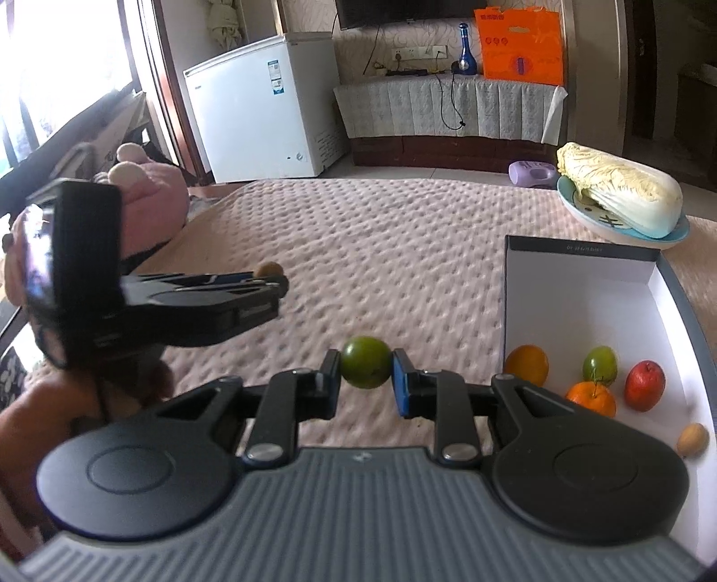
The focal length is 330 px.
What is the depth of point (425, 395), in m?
0.094
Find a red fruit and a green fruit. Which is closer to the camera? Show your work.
Red fruit: at (636, 391), depth: about 15.5 cm
Green fruit: at (367, 360), depth: about 13.0 cm
Comparison: 13.0 < 15.5
Closer to the camera: green fruit
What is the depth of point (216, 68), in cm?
151.8
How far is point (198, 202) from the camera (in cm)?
60.3
